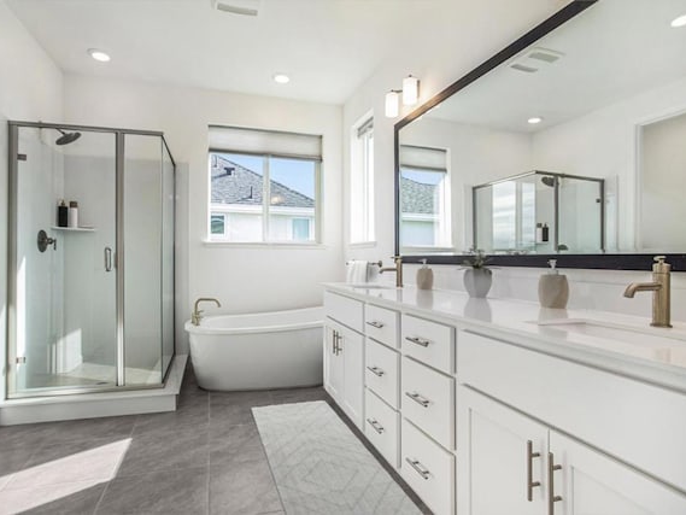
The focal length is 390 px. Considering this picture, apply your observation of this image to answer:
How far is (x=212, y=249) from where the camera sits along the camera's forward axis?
12.2ft

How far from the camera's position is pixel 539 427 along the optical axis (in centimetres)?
95

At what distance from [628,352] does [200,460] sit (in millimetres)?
1919

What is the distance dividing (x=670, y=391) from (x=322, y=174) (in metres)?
3.69

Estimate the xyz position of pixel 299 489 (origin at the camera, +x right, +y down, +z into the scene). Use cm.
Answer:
(-19, 101, 170)

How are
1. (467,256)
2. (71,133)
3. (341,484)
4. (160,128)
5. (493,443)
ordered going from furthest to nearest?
(160,128) > (71,133) > (467,256) > (341,484) > (493,443)

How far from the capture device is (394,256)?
9.51 feet

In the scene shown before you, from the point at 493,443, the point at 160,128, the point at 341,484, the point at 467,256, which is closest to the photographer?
the point at 493,443

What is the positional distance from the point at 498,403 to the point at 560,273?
693 millimetres

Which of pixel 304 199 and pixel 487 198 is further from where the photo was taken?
pixel 304 199

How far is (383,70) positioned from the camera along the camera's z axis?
314cm

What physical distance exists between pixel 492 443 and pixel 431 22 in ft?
7.88

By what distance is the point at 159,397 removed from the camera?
2550mm

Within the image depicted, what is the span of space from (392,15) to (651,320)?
7.76ft

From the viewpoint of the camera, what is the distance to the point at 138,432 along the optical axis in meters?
2.24

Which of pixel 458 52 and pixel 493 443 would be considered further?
pixel 458 52

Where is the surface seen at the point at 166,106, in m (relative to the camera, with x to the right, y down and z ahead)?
(-1.65, -1.41, 3.61)

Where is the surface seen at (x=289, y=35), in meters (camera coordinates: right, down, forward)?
(-0.39, -1.61, 2.81)

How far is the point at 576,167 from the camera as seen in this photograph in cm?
144

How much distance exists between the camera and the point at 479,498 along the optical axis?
1.16 metres

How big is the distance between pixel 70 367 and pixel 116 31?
2411 mm

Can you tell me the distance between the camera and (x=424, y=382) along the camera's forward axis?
57.1 inches

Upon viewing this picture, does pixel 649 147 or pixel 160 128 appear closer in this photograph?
pixel 649 147
